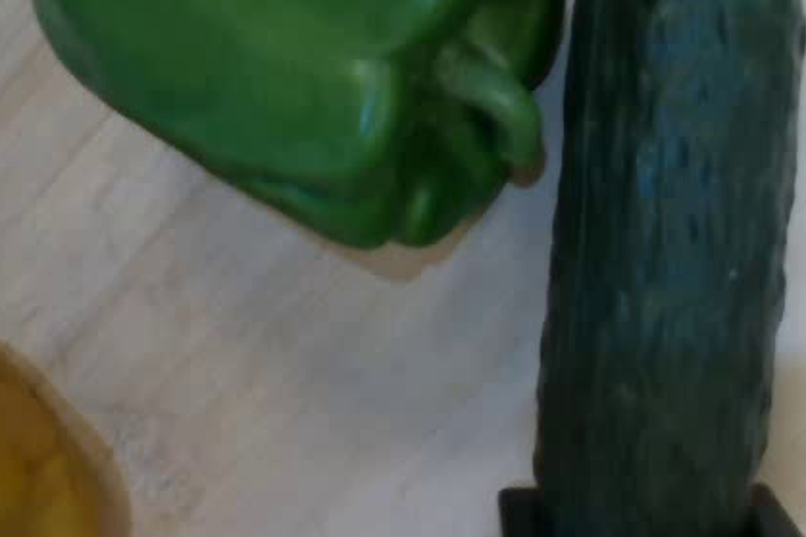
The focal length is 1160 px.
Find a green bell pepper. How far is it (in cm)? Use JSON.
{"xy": [308, 52], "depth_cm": 17.5}
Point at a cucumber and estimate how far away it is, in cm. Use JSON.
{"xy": [672, 276], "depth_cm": 15.1}
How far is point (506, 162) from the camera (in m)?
0.221
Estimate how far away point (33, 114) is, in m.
0.259
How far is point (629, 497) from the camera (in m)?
0.153
